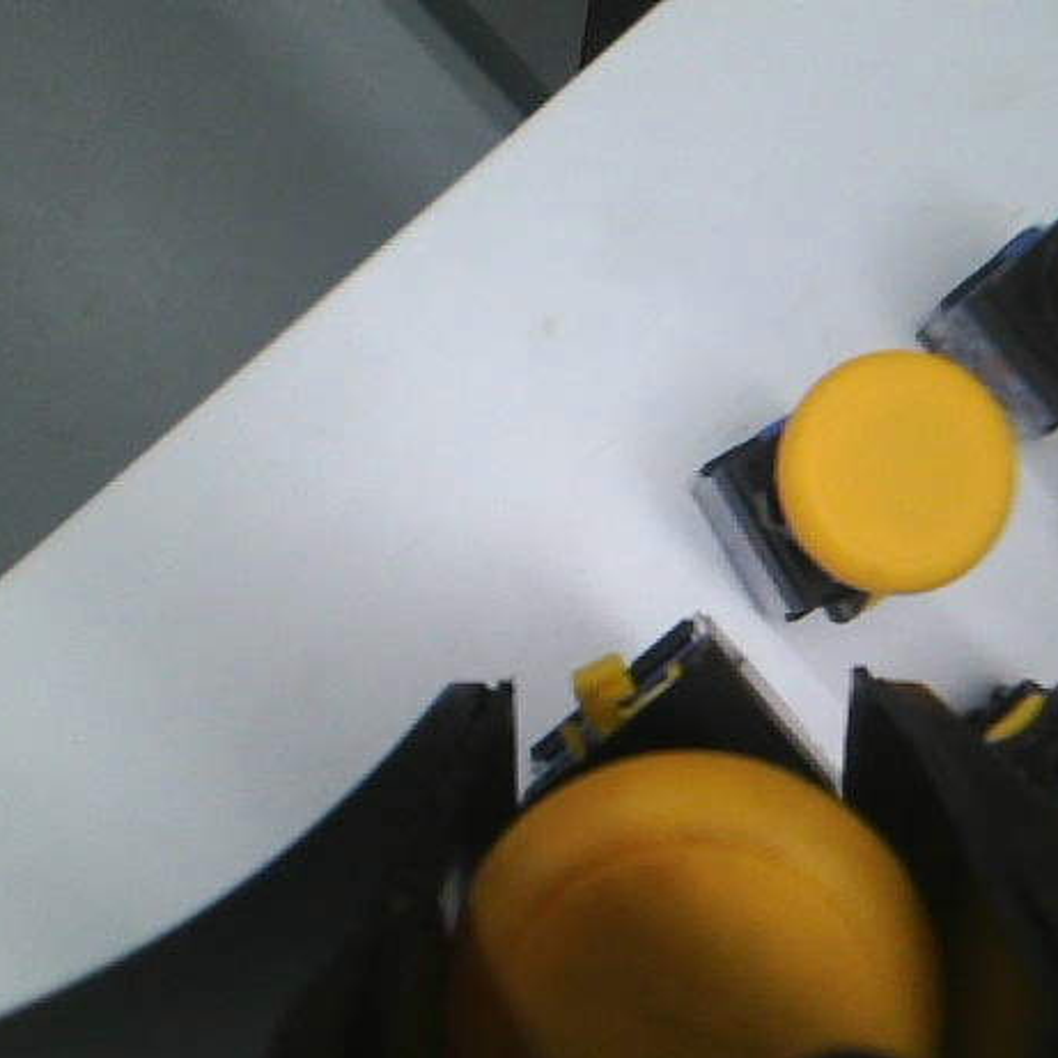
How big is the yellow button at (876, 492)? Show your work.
Physical span ≈ 3.9 cm
Endpoints: (812, 557), (984, 385)
Apparent span = sqrt((984 - 812)^2 + (557 - 385)^2) = 243 px
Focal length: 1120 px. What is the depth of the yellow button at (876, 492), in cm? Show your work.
Depth = focal length * physical span / apparent span = 1120 * 3.9 / 243 = 18.0 cm
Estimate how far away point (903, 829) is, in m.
0.109
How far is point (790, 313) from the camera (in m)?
0.254
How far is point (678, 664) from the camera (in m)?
0.131
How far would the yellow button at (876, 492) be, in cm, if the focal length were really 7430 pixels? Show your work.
Depth = focal length * physical span / apparent span = 7430 * 3.9 / 243 = 119.2 cm
